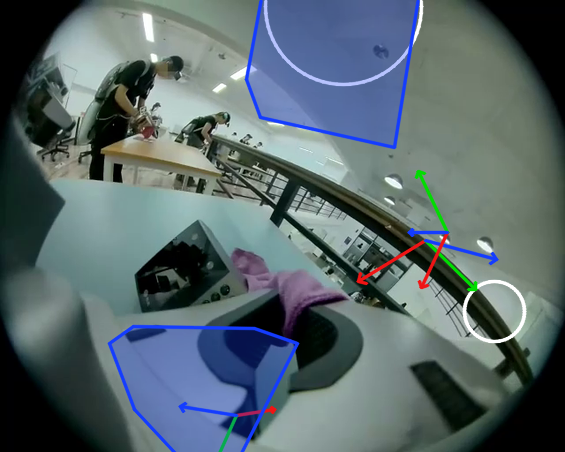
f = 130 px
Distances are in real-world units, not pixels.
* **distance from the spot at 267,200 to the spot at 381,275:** 30.0 feet
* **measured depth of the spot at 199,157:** 3.7 feet
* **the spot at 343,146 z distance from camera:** 11.5 feet
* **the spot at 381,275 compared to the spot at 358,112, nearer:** The spot at 358,112
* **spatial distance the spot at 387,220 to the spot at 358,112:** 12.8 feet
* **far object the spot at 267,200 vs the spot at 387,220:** The spot at 267,200
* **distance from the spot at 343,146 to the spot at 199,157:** 13.1 feet
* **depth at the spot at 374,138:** 10.2 feet
